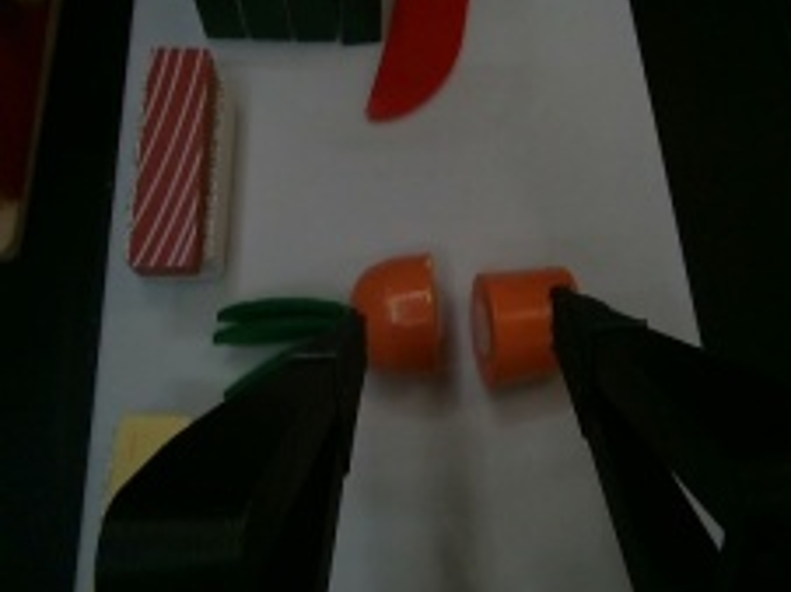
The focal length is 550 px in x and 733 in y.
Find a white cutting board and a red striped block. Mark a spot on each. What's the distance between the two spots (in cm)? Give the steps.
White cutting board: at (477, 541), depth ≈ 22.8 cm
Red striped block: at (176, 148), depth ≈ 22.3 cm
Offset in the image plane ≈ 17.3 cm
Depth offset = 22.8 − 22.3 = 0.5 cm
Distance = √(offset in the image plane² + depth offset²) = √(17.3² + 0.5²) = 17.3 cm
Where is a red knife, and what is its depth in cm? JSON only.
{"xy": [425, 40], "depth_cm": 29.2}
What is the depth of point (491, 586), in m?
0.22
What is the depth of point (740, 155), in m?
0.30
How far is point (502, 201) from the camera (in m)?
0.27
